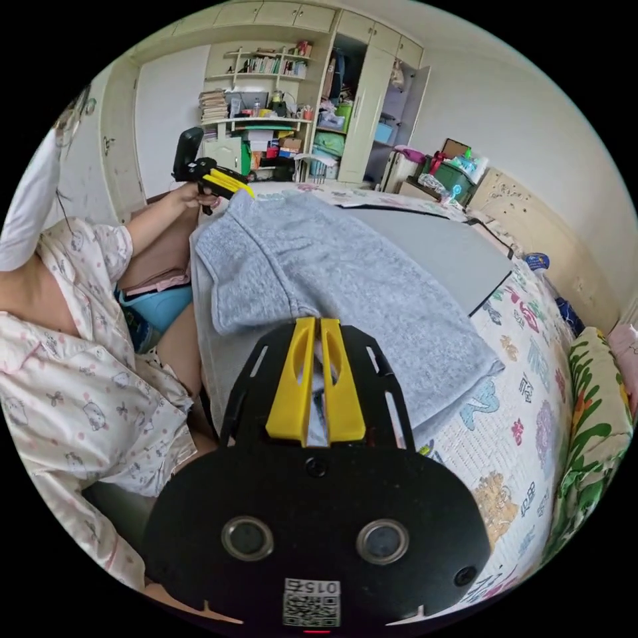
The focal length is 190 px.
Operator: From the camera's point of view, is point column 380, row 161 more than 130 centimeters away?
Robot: yep
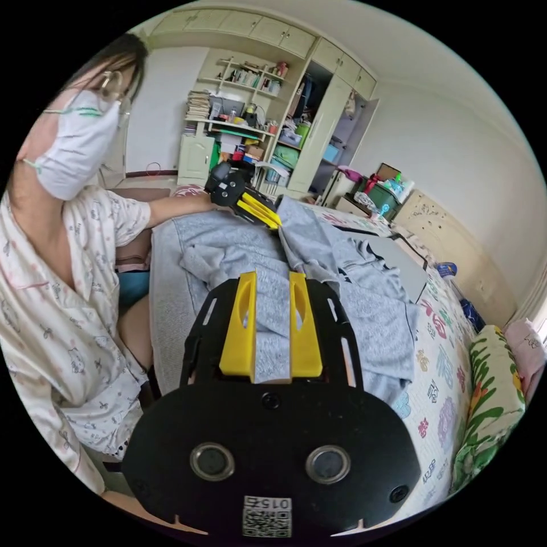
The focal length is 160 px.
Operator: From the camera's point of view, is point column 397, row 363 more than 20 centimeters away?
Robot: yep
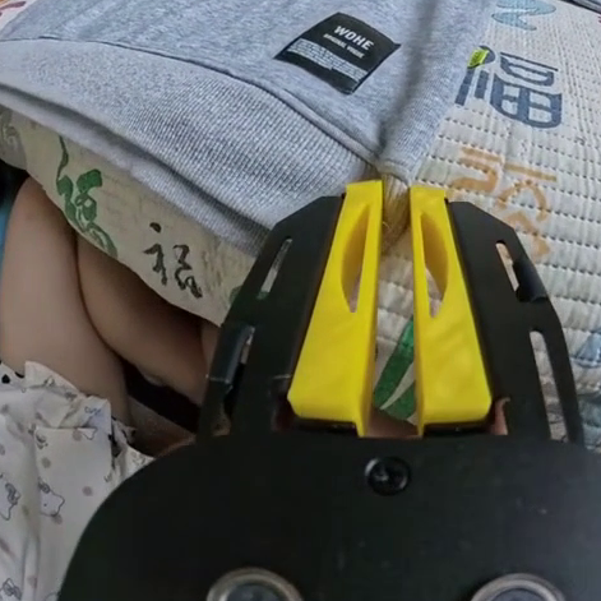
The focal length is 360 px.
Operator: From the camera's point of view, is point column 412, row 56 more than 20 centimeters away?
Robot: yep
